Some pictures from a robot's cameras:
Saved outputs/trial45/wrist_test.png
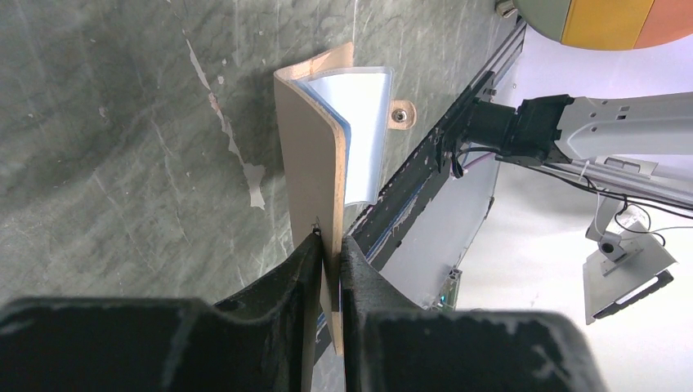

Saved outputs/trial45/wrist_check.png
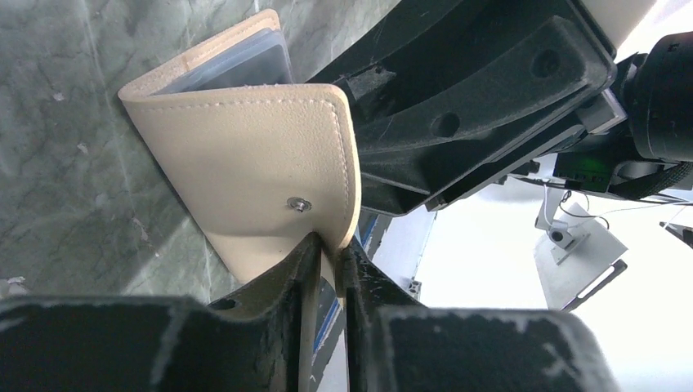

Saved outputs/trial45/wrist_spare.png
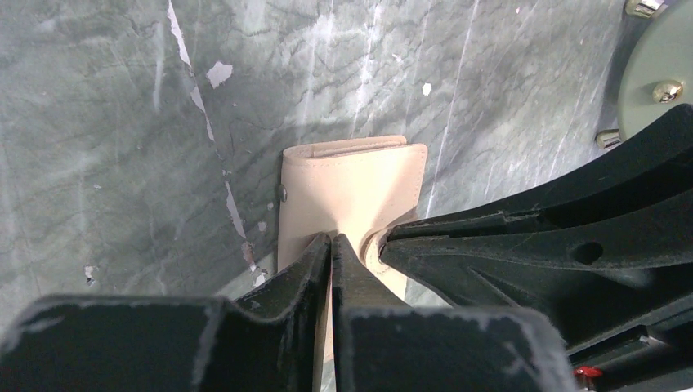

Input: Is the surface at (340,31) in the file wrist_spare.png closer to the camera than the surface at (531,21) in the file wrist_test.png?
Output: Yes
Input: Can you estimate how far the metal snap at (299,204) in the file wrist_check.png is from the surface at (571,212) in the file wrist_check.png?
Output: 90.9 centimetres
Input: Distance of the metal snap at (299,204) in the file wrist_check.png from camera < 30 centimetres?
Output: Yes
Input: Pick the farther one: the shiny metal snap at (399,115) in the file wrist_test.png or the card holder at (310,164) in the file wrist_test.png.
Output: The shiny metal snap
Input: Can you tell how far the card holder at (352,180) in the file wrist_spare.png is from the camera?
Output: 14.5 centimetres
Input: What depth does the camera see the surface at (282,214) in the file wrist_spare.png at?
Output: 14.5 centimetres
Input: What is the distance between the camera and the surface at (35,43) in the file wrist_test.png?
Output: 12.0 centimetres
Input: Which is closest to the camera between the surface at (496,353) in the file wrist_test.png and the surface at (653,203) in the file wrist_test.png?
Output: The surface at (496,353) in the file wrist_test.png
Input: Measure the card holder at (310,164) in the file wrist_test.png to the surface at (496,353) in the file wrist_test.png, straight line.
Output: 11.2 centimetres
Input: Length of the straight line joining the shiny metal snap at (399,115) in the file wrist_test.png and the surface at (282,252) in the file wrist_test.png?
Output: 16.9 centimetres
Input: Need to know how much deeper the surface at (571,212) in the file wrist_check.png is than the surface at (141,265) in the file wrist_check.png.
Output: 71.3 centimetres
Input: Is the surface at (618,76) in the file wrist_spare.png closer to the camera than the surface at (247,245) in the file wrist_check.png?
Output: No
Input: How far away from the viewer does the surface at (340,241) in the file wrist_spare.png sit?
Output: 13.2 centimetres
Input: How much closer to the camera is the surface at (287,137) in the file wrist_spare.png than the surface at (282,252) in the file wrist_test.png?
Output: 14.0 centimetres
